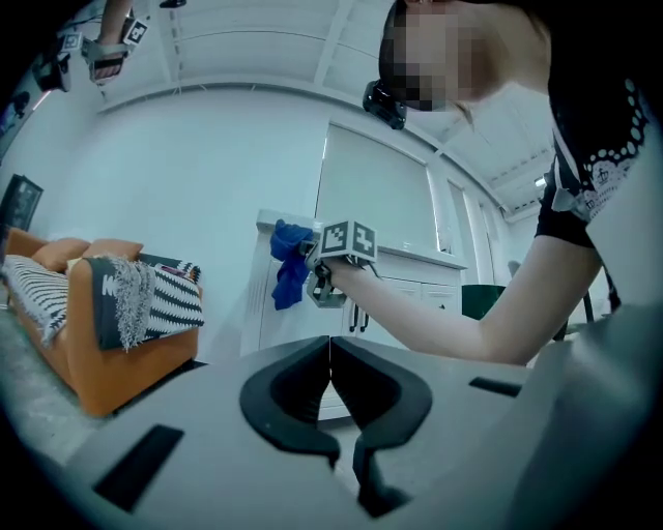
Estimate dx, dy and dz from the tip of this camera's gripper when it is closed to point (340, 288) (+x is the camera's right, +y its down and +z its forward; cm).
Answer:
(1.0, -0.8, 15.4)

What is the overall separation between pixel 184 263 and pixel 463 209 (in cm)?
348.0

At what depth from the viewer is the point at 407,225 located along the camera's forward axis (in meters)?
1.53

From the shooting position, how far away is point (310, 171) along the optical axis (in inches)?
45.40

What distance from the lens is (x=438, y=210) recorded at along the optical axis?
174.2 centimetres

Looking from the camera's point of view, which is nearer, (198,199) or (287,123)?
(198,199)

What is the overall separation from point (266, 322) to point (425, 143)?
9.307ft

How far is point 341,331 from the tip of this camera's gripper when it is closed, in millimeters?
380

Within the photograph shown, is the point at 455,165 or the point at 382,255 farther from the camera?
the point at 455,165

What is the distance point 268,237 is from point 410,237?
1.49m

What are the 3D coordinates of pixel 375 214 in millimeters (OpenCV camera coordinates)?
(429, -442, 1409)

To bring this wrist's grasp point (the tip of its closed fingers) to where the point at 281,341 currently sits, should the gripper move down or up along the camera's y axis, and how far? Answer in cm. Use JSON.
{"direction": "down", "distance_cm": 16.7}

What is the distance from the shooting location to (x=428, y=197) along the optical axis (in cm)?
178.7

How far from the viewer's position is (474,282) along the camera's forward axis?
71.28 inches

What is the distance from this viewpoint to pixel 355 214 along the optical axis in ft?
4.39

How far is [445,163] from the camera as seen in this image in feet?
6.39

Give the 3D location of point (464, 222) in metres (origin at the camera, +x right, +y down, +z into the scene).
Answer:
(2.134, -0.628, 1.991)

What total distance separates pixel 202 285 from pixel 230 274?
18.1 cm

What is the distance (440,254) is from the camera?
610 mm

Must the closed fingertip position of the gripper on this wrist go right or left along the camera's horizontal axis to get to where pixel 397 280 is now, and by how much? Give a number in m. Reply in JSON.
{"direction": "right", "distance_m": 0.242}

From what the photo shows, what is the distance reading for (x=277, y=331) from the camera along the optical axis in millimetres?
397

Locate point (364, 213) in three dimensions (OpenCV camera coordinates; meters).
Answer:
(0.310, -0.435, 1.369)

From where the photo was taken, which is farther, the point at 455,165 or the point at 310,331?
the point at 455,165

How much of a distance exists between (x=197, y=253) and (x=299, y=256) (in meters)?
0.84

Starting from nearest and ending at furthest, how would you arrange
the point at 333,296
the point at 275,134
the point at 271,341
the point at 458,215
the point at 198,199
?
the point at 333,296, the point at 271,341, the point at 198,199, the point at 275,134, the point at 458,215

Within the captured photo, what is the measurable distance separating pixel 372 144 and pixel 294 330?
7.091ft

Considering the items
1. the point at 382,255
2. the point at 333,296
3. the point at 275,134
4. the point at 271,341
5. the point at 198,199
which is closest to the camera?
the point at 333,296
